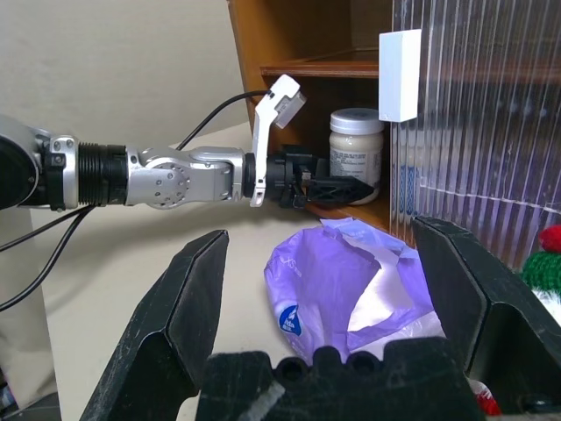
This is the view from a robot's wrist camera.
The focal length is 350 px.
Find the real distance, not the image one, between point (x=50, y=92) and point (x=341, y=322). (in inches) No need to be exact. Roughly 37 inches
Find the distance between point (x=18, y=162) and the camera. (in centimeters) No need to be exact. Roughly 23 centimeters
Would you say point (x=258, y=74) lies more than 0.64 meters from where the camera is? Nope
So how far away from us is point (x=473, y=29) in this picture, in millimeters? Roughly 198 millimeters
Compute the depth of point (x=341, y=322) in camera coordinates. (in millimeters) Roughly 163 millimeters
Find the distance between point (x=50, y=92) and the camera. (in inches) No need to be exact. Roughly 32 inches
